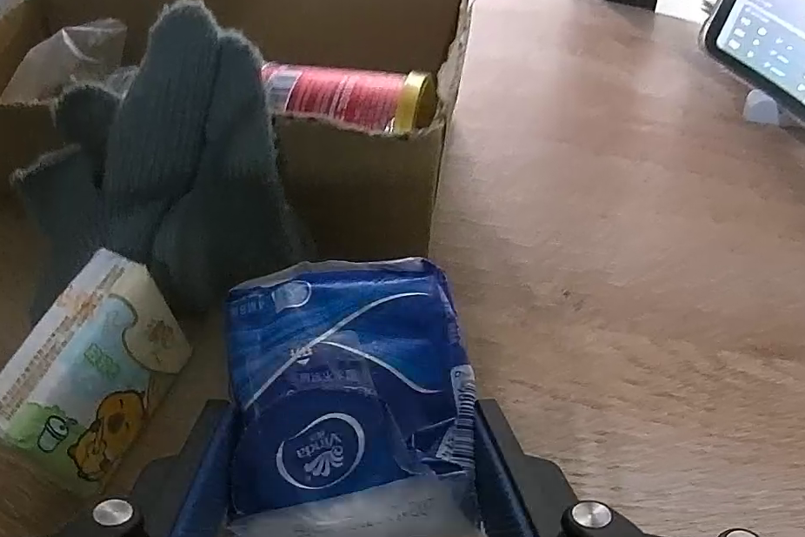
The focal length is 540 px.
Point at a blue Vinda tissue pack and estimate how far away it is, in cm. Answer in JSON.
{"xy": [350, 373], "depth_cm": 11.5}
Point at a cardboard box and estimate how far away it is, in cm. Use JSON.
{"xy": [365, 192], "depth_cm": 16.2}
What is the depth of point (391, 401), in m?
0.111
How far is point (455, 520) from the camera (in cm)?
10.2
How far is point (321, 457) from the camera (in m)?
0.106
